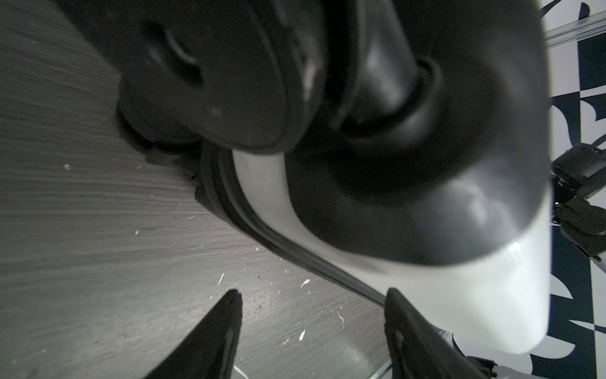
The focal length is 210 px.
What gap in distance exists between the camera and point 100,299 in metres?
0.148

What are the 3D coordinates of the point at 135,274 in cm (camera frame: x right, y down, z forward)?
(-13.2, 6.6, 16.1)

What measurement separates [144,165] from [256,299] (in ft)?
0.531

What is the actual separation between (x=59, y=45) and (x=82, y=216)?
10.5cm

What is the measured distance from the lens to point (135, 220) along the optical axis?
16.2 cm

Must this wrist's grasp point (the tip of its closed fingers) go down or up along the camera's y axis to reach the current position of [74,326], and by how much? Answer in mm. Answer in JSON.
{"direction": "down", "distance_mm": 38}

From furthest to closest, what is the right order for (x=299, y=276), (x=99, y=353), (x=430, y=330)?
(x=299, y=276) → (x=99, y=353) → (x=430, y=330)

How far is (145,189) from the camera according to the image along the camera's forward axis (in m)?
0.166

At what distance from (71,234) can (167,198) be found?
0.057 m

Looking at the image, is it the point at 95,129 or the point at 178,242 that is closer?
the point at 95,129

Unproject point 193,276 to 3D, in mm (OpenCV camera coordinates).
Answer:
(-103, 79, 187)

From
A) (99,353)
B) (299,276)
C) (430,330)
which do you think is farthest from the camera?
(299,276)

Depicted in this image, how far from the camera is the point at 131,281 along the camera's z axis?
0.522 ft

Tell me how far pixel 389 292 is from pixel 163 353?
0.635 ft

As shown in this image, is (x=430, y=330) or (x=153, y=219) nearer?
(x=430, y=330)

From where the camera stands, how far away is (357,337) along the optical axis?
34.6 cm

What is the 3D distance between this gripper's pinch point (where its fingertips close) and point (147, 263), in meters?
0.145

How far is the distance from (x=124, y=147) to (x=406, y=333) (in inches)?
8.05

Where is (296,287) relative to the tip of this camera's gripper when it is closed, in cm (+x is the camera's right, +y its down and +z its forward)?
(-1.5, 7.3, 17.1)

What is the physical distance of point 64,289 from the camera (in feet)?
0.449

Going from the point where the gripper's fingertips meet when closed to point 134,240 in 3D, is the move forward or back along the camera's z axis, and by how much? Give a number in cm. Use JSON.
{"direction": "forward", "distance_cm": 6.7}

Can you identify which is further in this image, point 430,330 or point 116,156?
point 116,156

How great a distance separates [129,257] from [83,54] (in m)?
0.137

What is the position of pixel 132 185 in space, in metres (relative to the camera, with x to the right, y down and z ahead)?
(-0.135, 0.002, 0.161)

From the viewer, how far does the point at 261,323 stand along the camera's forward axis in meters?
0.231

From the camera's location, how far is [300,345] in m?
0.267

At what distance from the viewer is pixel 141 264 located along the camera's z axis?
0.536ft
